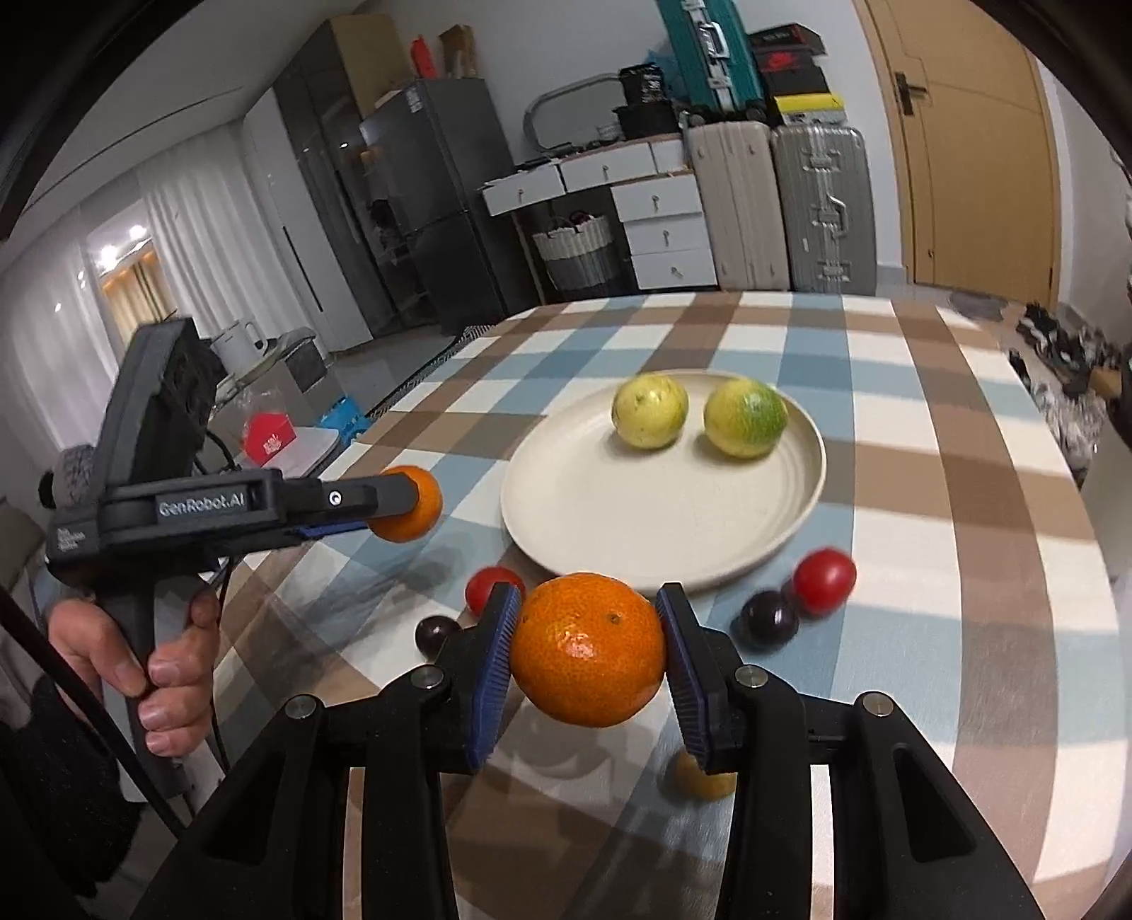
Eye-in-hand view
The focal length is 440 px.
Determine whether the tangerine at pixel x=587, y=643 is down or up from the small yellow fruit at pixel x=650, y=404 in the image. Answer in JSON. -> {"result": "down"}
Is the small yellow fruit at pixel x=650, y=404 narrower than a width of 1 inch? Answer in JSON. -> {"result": false}
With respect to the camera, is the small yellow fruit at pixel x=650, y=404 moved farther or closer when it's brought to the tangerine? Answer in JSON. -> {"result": "closer"}
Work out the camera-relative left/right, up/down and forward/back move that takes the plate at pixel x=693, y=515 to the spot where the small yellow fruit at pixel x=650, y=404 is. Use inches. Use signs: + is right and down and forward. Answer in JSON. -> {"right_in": -0.8, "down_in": -2.7, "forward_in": 0.9}
